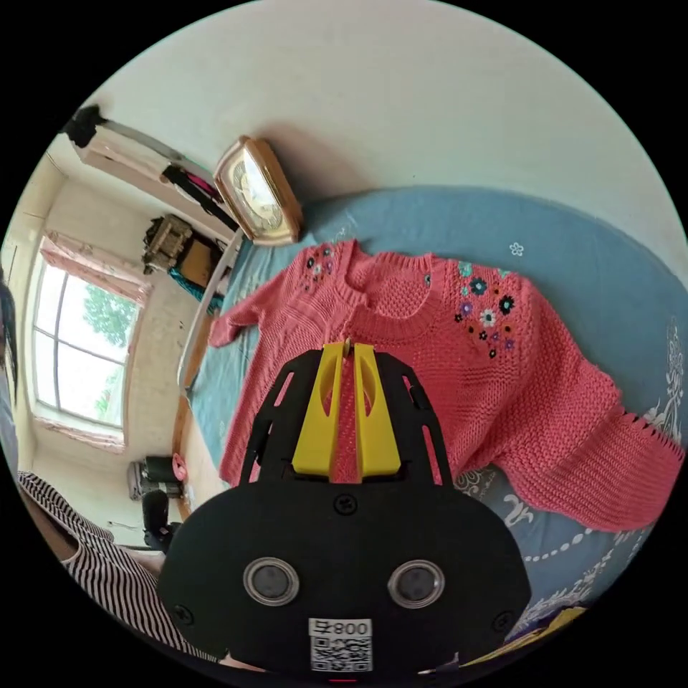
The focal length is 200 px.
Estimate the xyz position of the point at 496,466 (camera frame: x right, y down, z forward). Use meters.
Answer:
(0.168, 0.132, 0.164)

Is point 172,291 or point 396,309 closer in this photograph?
point 396,309

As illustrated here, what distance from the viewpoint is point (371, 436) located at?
6.8cm

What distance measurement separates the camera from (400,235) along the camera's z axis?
31.1 centimetres

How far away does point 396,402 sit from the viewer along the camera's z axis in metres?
0.081

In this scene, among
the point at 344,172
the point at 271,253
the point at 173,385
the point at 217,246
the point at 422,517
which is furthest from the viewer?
the point at 173,385

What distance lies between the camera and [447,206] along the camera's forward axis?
26.6cm

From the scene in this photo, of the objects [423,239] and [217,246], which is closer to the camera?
[423,239]

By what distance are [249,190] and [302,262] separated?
1.225 ft

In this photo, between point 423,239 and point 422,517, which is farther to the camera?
point 423,239

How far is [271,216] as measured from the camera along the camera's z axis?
0.514 meters

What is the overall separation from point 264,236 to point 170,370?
273.1cm

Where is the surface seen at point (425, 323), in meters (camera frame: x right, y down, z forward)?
(0.098, -0.032, 0.240)

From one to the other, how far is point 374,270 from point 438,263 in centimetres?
10.4

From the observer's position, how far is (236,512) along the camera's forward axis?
0.127ft

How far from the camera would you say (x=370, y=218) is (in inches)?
14.28

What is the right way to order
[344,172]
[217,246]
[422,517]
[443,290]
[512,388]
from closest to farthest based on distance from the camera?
[422,517]
[512,388]
[443,290]
[344,172]
[217,246]

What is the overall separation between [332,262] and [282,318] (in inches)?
6.29

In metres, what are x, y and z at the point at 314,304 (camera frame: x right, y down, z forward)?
(-0.063, -0.085, 0.373)

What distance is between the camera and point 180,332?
2107 mm

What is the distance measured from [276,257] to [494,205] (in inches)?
22.33

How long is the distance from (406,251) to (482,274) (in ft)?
0.446

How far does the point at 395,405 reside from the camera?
0.080 m
